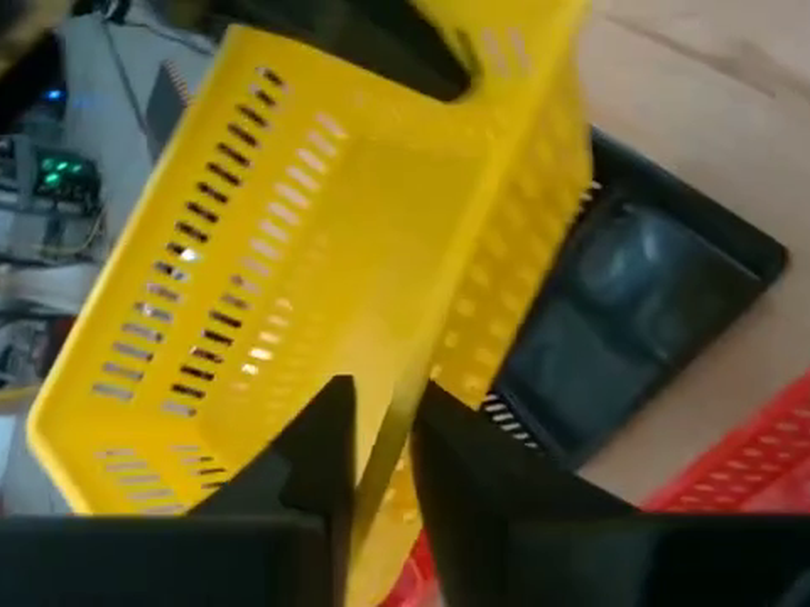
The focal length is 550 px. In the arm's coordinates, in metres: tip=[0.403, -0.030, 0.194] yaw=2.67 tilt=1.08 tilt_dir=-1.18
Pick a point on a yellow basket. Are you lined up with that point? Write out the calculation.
Yellow basket: at (356, 211)
Spot straight below the gripper: (758, 426)
Offset right in the picture ≈ -0.059 m
Offset up in the picture ≈ 0.074 m
Picture right, in the arm's axes = (cos(yaw), sin(yaw)) = (cos(2.67), sin(2.67)) = (-0.891, 0.454)
Picture up, in the arm's axes = (-sin(yaw), cos(yaw)) = (-0.454, -0.891)
Move = offset right × picture right + offset up × picture up = -0.059 × (-0.891, 0.454) + 0.074 × (-0.454, -0.891) = (0.019, -0.093) m
Goal = tip + move = (0.403, -0.030) + (0.019, -0.093) = (0.422, -0.123) m
Distance to move = √(0.019² + (-0.093)²) = 0.095 m
Lined up (within 0.02 m)? 0.095 ≥ 0.02, so no
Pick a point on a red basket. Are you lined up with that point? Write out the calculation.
Red basket: at (792, 464)
Spot straight below the gripper: (758, 426)
Offset right in the picture ≈ 0.012 m
Offset up in the picture ≈ -0.014 m
Picture right, in the arm's axes = (cos(yaw), sin(yaw)) = (cos(2.67), sin(2.67)) = (-0.891, 0.454)
Picture up, in the arm's axes = (-sin(yaw), cos(yaw)) = (-0.454, -0.891)
Move = offset right × picture right + offset up × picture up = 0.012 × (-0.891, 0.454) + (-0.014) × (-0.454, -0.891) = (-0.004, 0.018) m
Goal = tip + move = (0.403, -0.030) + (-0.004, 0.018) = (0.399, -0.012) m
Distance to move = √((-0.004)² + 0.018²) = 0.018 m
Lined up (within 0.02 m)? 0.018 < 0.02, so yes
